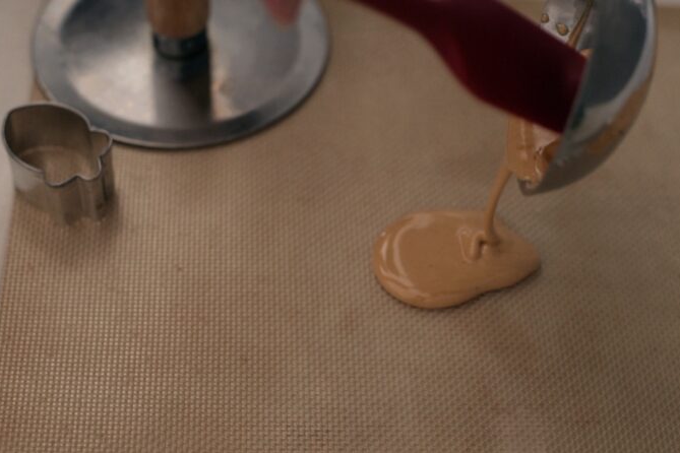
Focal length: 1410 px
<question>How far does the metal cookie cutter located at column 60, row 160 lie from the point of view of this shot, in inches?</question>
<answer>That's 24.6 in.</answer>
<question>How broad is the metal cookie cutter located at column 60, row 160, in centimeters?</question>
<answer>4.5 cm</answer>
